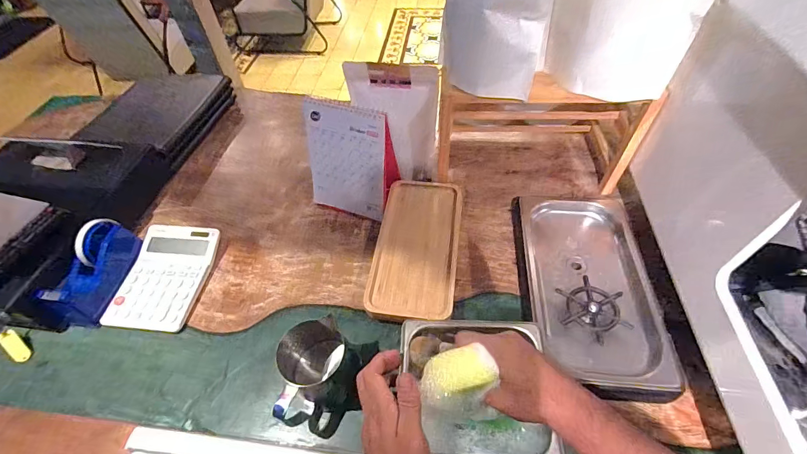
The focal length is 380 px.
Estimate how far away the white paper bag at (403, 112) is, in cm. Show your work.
Edge pixels: (402, 64), (402, 179)
True size: about 20.9 cm
Size in pixels = 179 - 64 = 115 px
Depth = focal length * true size / size in pixels = 380 * 20.9 / 115 = 69.1 cm
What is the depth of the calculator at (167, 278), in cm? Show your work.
Edge pixels: (101, 324), (219, 231)
True size: about 25.8 cm
Size in pixels = sqrt((219 - 101)^2 + (324 - 231)^2) = 150 px
Depth = focal length * true size / size in pixels = 380 * 25.8 / 150 = 65.4 cm
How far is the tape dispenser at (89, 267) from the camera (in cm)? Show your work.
Edge pixels: (126, 228), (63, 320)
True size: about 18.3 cm
Size in pixels = sqrt((126 - 63)^2 + (320 - 228)^2) = 112 px
Depth = focal length * true size / size in pixels = 380 * 18.3 / 112 = 62.1 cm
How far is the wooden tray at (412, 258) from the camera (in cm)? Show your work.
Edge pixels: (413, 180), (401, 320)
True size: about 24.3 cm
Size in pixels = sqrt((413 - 401)^2 + (320 - 180)^2) = 141 px
Depth = focal length * true size / size in pixels = 380 * 24.3 / 141 = 65.5 cm
